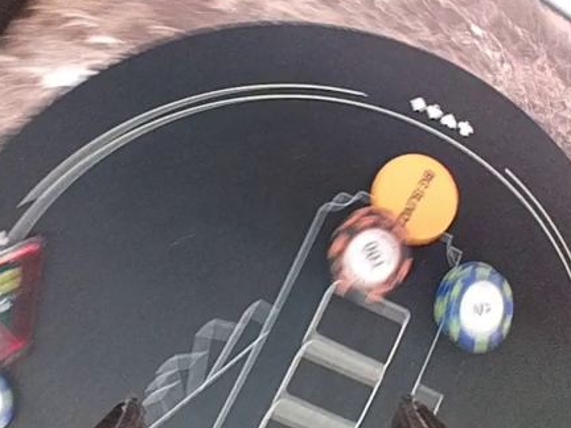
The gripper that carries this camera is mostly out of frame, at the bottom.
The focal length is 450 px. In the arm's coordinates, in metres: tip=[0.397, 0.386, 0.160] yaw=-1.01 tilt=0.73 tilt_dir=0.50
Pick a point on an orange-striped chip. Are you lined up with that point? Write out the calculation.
Orange-striped chip: at (370, 256)
Where the gripper would land if lowered vertically: (257, 372)
Gap right in the picture ~ 0.057 m
Gap up in the picture ~ 0.057 m
Picture right, in the arm's axes = (cos(yaw), sin(yaw)) = (cos(-1.01), sin(-1.01)) = (0.532, -0.847)
Picture up, in the arm's axes = (-sin(yaw), cos(yaw)) = (0.847, 0.532)
Move = gap right * picture right + gap up * picture up = 0.057 * (0.532, -0.847) + 0.057 * (0.847, 0.532) = (0.079, -0.018) m
Goal = tip + move = (0.397, 0.386) + (0.079, -0.018) = (0.476, 0.368) m
Length of the move = sqrt(0.079**2 + (-0.018)**2) = 0.081 m
Lined up (within 0.02 m)? 0.081 >= 0.02, so no
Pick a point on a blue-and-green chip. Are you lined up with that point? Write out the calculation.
Blue-and-green chip: at (475, 307)
Where the gripper would land if lowered vertically: (257, 372)
Gap right in the picture ~ 0.112 m
Gap up in the picture ~ 0.029 m
Picture right, in the arm's axes = (cos(yaw), sin(yaw)) = (cos(-1.01), sin(-1.01)) = (0.532, -0.847)
Picture up, in the arm's axes = (-sin(yaw), cos(yaw)) = (0.847, 0.532)
Move = gap right * picture right + gap up * picture up = 0.112 * (0.532, -0.847) + 0.029 * (0.847, 0.532) = (0.084, -0.079) m
Goal = tip + move = (0.397, 0.386) + (0.084, -0.079) = (0.481, 0.307) m
Length of the move = sqrt(0.084**2 + (-0.079)**2) = 0.115 m
Lined up (within 0.02 m)? 0.115 >= 0.02, so no
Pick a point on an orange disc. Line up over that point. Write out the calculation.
Orange disc: at (413, 197)
Where the gripper would land if lowered vertically: (257, 372)
Gap right in the picture ~ 0.086 m
Gap up in the picture ~ 0.091 m
Picture right, in the arm's axes = (cos(yaw), sin(yaw)) = (cos(-1.01), sin(-1.01)) = (0.532, -0.847)
Picture up, in the arm's axes = (-sin(yaw), cos(yaw)) = (0.847, 0.532)
Move = gap right * picture right + gap up * picture up = 0.086 * (0.532, -0.847) + 0.091 * (0.847, 0.532) = (0.123, -0.024) m
Goal = tip + move = (0.397, 0.386) + (0.123, -0.024) = (0.520, 0.362) m
Length of the move = sqrt(0.123**2 + (-0.024)**2) = 0.125 m
Already lined up (within 0.02 m)? 0.125 >= 0.02, so no
